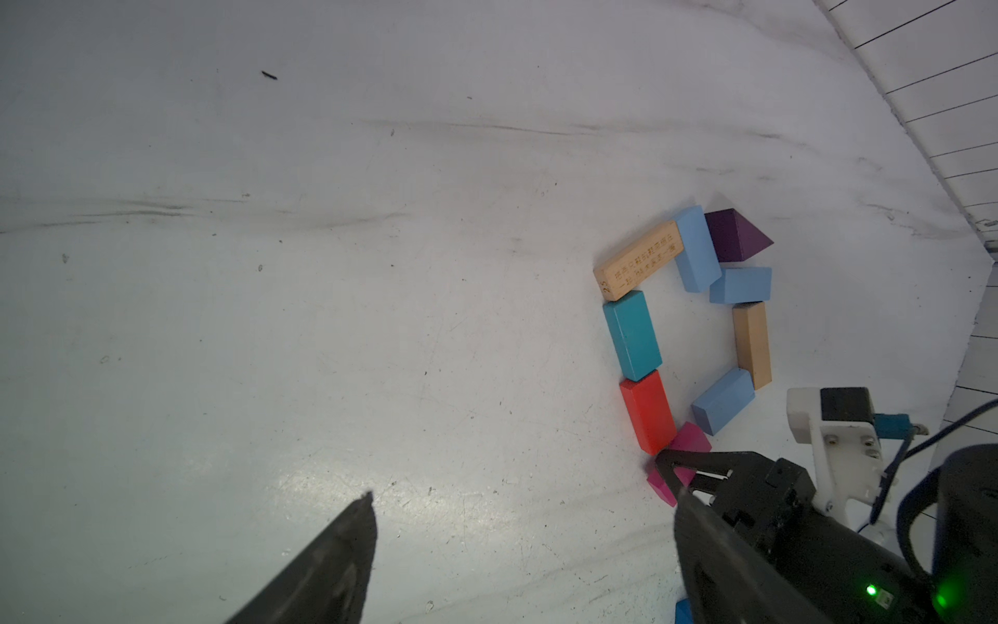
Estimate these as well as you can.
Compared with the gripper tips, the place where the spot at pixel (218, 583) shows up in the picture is lower.
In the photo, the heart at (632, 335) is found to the right of the gripper.
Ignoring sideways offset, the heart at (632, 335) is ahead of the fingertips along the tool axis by 0.17 m.
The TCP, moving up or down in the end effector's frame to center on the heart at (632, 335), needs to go 0.05 m down.
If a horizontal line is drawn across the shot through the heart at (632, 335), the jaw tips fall below it.
